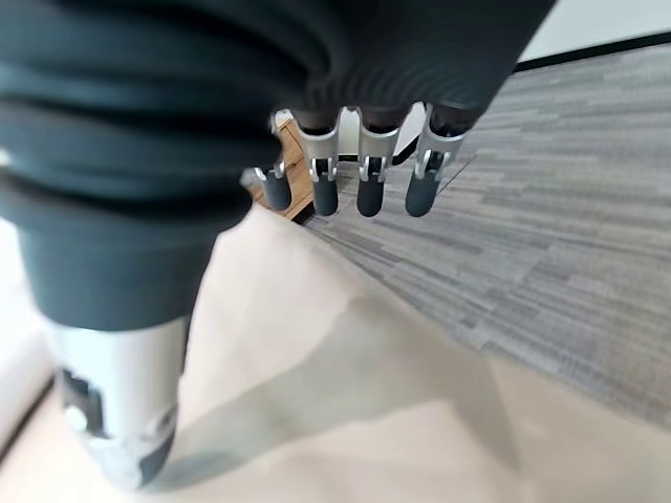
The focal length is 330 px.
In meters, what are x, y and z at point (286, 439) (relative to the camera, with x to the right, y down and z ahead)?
(-0.011, 0.057, 0.110)

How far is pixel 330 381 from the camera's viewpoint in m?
0.122

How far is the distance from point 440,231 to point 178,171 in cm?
102.7

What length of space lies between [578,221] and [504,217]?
0.168m

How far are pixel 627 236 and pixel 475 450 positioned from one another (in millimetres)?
801

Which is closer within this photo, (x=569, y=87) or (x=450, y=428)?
(x=450, y=428)

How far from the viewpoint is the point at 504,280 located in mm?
754

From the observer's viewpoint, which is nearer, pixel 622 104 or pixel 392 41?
pixel 392 41

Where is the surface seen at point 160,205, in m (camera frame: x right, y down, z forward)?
(-0.026, -0.010, 0.055)

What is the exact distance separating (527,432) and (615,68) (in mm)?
1430

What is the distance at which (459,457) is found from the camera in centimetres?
9.5

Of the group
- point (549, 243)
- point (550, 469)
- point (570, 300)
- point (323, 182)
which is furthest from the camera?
point (549, 243)

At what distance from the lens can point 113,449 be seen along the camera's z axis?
75 mm

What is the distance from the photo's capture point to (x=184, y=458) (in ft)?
0.374

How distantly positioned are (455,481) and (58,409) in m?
0.190

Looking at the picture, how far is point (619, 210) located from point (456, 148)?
2.669 feet

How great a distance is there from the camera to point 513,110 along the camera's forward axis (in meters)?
1.222

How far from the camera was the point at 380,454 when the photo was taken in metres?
0.099

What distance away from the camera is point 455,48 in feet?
0.215

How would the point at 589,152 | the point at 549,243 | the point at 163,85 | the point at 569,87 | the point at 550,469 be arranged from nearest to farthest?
the point at 163,85, the point at 550,469, the point at 549,243, the point at 589,152, the point at 569,87

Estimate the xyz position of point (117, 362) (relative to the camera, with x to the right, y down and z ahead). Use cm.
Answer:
(-4.0, 1.9, 6.5)

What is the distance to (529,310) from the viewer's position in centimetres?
67.2

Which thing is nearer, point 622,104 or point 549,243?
point 549,243
